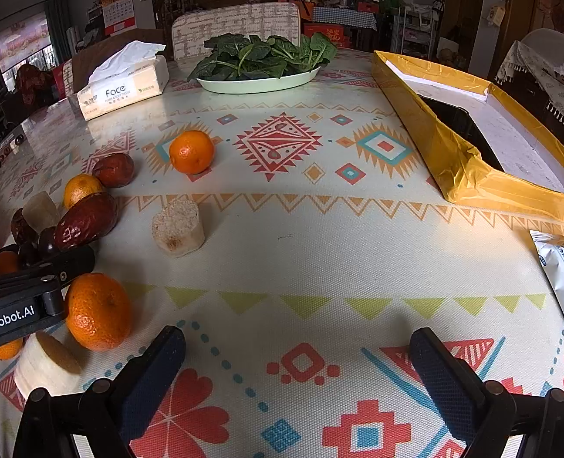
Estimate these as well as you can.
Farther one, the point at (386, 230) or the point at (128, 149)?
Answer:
The point at (128, 149), by depth.
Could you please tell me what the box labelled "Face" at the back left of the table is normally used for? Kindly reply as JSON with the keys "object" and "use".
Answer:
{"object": "tissue box", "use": "holding and dispensing paper tissues"}
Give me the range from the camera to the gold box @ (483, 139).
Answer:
The depth is 20 centimeters.
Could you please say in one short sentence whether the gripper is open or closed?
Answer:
The gripper is open, with its two fingers spread wide apart.
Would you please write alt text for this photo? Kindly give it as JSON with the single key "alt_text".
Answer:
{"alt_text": "Black gripper fingers over a colourfully patterned tablecloth with fruit on the left, a dish of leafy greens at the back and a yellow-edged box on the right."}
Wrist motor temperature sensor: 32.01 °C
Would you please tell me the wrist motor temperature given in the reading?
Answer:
It is 32.01 °C.
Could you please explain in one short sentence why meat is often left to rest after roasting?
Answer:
Resting lets the juices settle back through the meat, so less is lost when it is carved.
